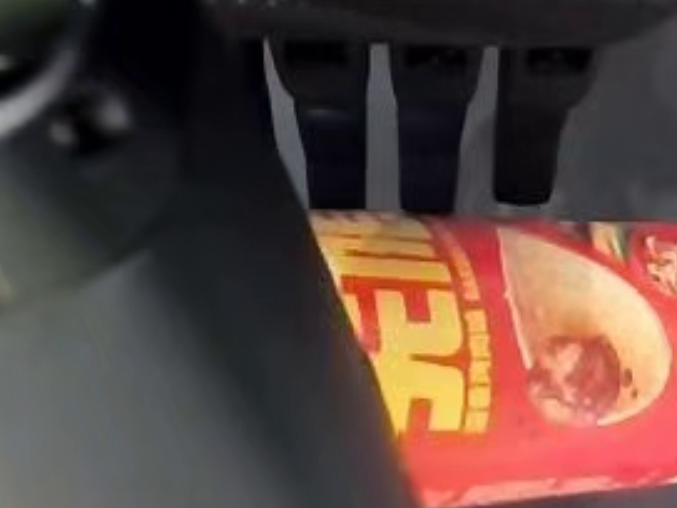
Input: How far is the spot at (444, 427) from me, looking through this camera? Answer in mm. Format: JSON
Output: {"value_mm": 119}
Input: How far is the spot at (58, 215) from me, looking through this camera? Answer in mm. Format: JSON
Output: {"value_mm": 49}
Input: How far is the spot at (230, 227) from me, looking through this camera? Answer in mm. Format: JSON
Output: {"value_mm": 56}
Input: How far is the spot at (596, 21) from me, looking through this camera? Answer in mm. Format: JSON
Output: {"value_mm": 64}
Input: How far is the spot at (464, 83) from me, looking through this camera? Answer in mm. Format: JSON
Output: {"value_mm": 124}
